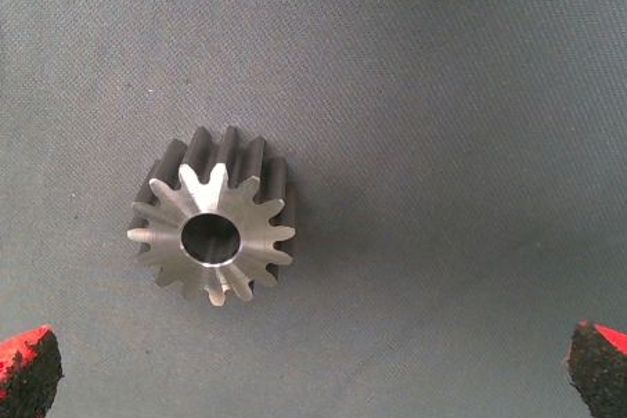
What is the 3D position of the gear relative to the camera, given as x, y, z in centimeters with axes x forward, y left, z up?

(14.1, 1.5, -0.4)

